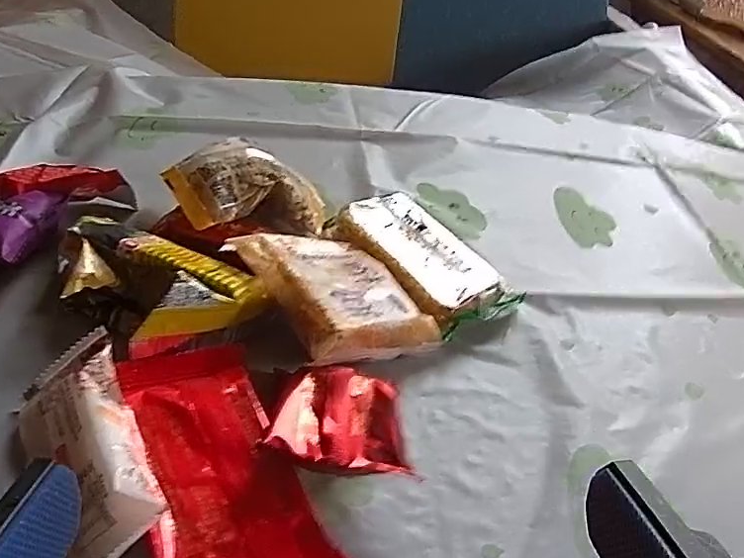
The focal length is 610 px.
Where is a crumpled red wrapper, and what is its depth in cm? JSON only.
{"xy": [337, 420], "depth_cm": 20.0}
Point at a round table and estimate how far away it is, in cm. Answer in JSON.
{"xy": [684, 287], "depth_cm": 32.9}
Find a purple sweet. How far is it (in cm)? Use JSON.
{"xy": [11, 228], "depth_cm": 26.6}
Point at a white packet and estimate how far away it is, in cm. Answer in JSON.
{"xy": [100, 445], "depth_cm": 17.9}
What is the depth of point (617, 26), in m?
0.90
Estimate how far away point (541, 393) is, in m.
0.26
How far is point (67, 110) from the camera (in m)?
0.41
